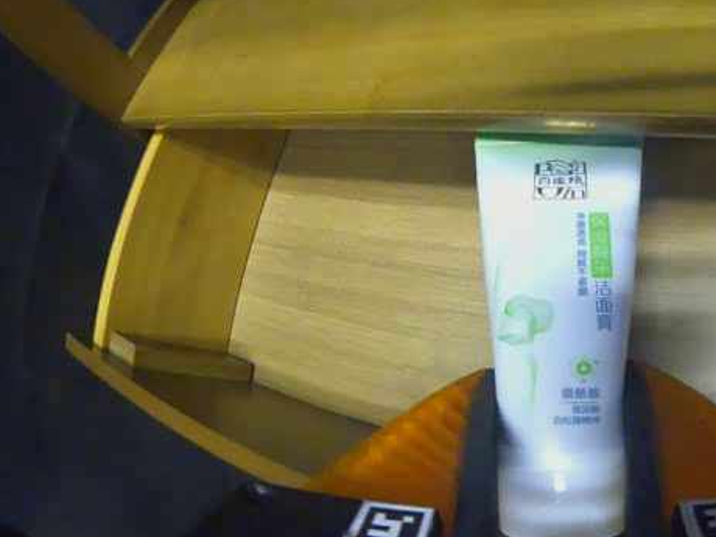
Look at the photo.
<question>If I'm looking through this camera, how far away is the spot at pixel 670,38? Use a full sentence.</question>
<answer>The spot at pixel 670,38 has a depth from the camera of 12.1 cm.</answer>
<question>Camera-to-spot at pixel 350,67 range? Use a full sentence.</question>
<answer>In this image, the depth of the spot at pixel 350,67 is roughly 18.8 cm.</answer>
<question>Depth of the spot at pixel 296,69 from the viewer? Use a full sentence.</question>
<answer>Measured from the camera, the spot at pixel 296,69 is 20.5 cm away.</answer>
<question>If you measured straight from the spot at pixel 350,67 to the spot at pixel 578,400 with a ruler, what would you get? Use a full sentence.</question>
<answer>The spot at pixel 350,67 and the spot at pixel 578,400 sit about 15.8 cm from each other.</answer>
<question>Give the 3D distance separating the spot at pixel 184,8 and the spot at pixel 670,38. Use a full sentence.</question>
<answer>The Euclidean distance from the spot at pixel 184,8 to the spot at pixel 670,38 measures 29.4 cm.</answer>
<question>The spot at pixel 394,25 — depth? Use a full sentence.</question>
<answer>The camera is separated from the spot at pixel 394,25 by 18.4 cm.</answer>
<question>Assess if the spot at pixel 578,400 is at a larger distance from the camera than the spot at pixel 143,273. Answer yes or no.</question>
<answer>No</answer>
